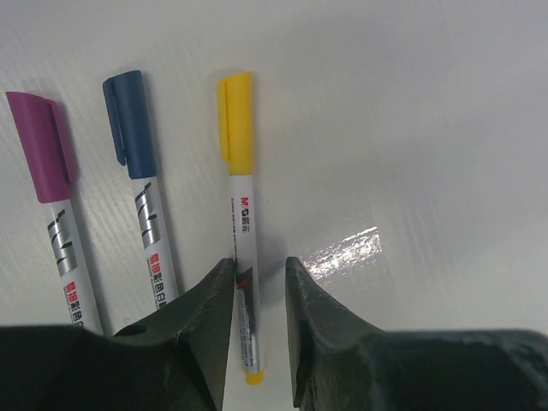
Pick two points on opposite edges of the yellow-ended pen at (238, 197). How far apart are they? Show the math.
Actual span: about 13.7 cm
Endpoints: (233, 76), (247, 382)
Span in the image = sqrt((247 - 233)^2 + (382 - 76)^2) = 306 px
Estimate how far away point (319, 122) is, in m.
0.147
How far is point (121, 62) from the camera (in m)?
0.131
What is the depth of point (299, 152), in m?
0.148
